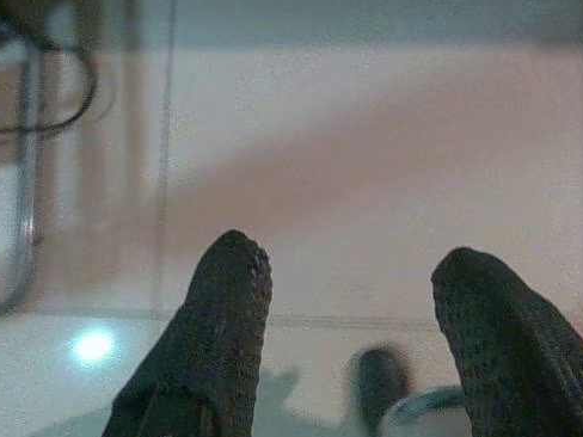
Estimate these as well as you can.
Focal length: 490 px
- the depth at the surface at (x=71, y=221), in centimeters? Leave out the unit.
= 69.6
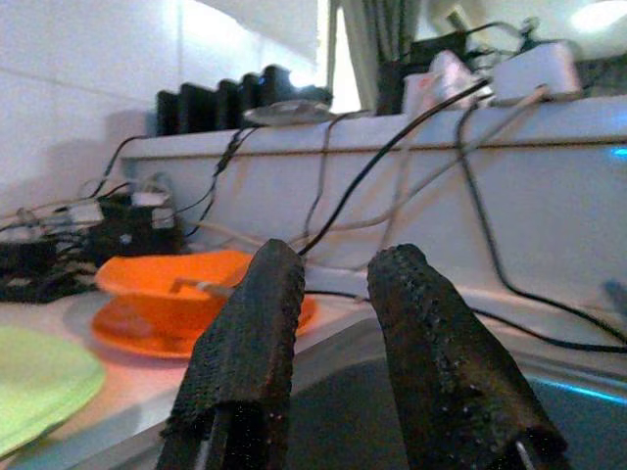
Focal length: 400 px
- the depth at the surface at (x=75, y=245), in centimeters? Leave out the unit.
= 65.9
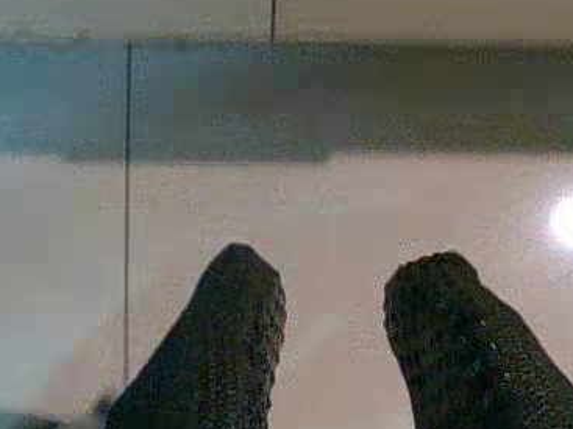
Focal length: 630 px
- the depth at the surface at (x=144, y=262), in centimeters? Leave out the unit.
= 64.8
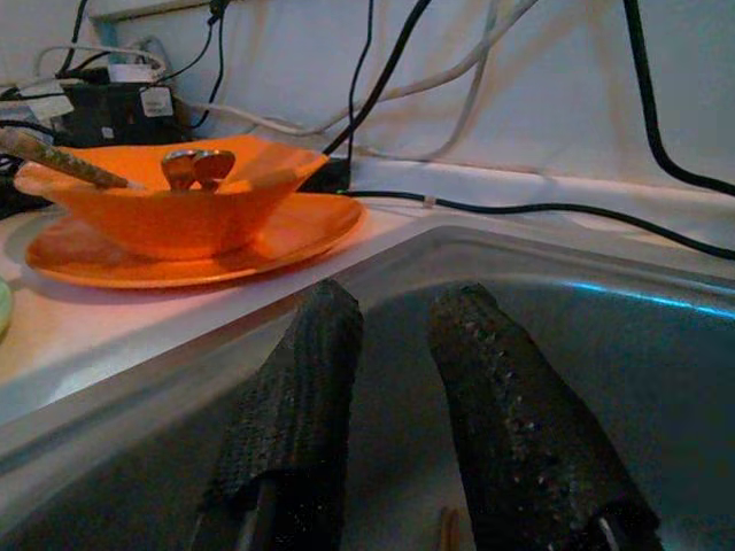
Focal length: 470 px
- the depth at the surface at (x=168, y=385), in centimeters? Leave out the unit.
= 17.4
